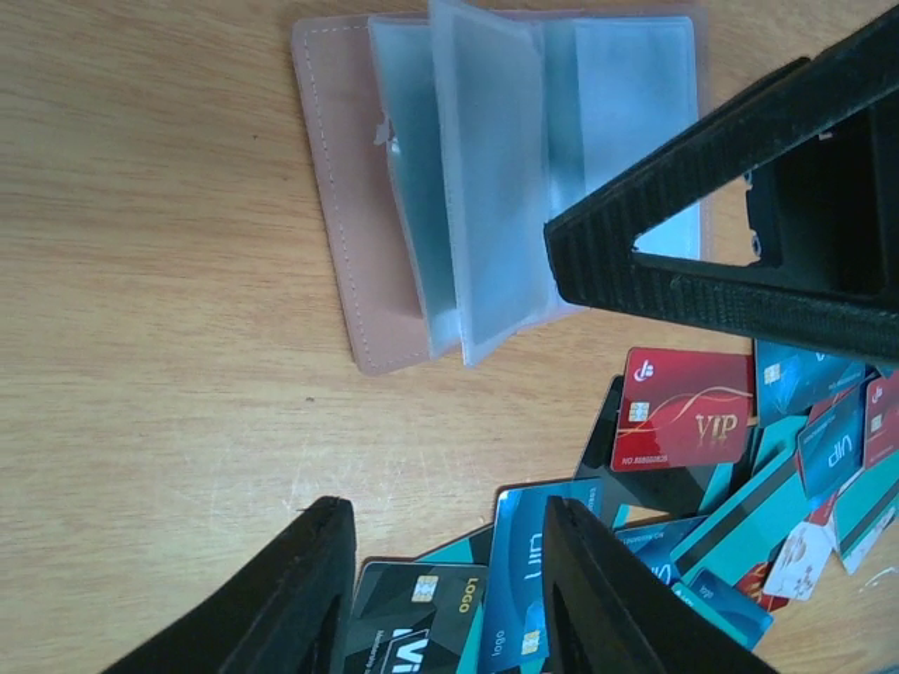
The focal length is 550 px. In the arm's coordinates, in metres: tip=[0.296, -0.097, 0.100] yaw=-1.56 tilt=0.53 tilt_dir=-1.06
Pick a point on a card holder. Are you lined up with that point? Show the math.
Card holder: pixel (488, 118)
Where the gripper would land: (318, 385)
Error right in the image ≈ 0.041 m
Error up in the image ≈ 0.080 m
Image right, in the arm's axes = (cos(yaw), sin(yaw)) = (cos(-1.56), sin(-1.56)) = (0.011, -1.000)
Image up, in the arm's axes = (-sin(yaw), cos(yaw)) = (1.000, 0.011)
Move = error right * image right + error up * image up = 0.041 * (0.011, -1.000) + 0.080 * (1.000, 0.011) = (0.080, -0.040) m
Goal = tip + move = (0.296, -0.097) + (0.080, -0.040) = (0.376, -0.137) m
Distance to move = sqrt(0.080^2 + (-0.040)^2) = 0.089 m
Lined up (within 0.02 m)? 0.089 >= 0.02, so no
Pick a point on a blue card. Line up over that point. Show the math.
Blue card: pixel (516, 638)
Where the gripper would land: (318, 385)
Error right in the image ≈ 0.080 m
Error up in the image ≈ -0.124 m
Image right, in the arm's axes = (cos(yaw), sin(yaw)) = (cos(-1.56), sin(-1.56)) = (0.011, -1.000)
Image up, in the arm's axes = (-sin(yaw), cos(yaw)) = (1.000, 0.011)
Move = error right * image right + error up * image up = 0.080 * (0.011, -1.000) + (-0.124) * (1.000, 0.011) = (-0.123, -0.081) m
Goal = tip + move = (0.296, -0.097) + (-0.123, -0.081) = (0.173, -0.178) m
Distance to move = sqrt((-0.123)^2 + (-0.081)^2) = 0.147 m
Lined up before moving (within 0.02 m)? 0.147 >= 0.02, so no
